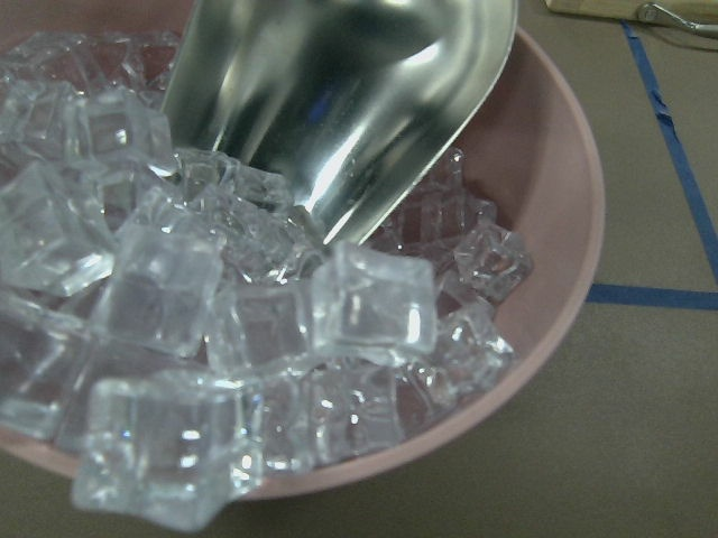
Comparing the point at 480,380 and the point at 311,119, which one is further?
the point at 311,119

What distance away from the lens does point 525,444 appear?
0.695ft

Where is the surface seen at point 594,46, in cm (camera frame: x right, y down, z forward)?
(15.4, -14.9, 34.3)

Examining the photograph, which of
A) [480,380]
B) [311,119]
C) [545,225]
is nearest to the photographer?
[480,380]

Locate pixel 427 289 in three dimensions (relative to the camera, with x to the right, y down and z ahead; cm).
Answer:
(2.0, 0.5, 15.1)

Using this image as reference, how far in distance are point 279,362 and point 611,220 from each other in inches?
8.42

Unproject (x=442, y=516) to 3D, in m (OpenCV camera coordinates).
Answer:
(0.031, 0.091, 0.195)

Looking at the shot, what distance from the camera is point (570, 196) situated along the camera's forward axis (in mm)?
167

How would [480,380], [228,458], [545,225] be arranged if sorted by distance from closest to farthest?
[228,458] → [480,380] → [545,225]

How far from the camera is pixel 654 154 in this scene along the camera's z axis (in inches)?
11.87

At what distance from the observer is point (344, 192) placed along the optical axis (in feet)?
0.640

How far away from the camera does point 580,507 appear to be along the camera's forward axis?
0.665 ft

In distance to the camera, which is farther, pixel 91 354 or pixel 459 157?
pixel 459 157

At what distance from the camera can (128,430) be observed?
10.9 centimetres

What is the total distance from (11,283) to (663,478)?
0.241m

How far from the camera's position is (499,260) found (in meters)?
0.181

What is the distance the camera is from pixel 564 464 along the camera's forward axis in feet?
0.690

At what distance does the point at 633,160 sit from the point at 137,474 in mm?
297

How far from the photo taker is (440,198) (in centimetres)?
20.8

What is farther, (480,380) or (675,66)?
(675,66)

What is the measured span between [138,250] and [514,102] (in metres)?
0.142

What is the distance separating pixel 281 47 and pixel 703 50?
1.060ft

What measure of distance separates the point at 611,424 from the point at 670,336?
0.187 feet
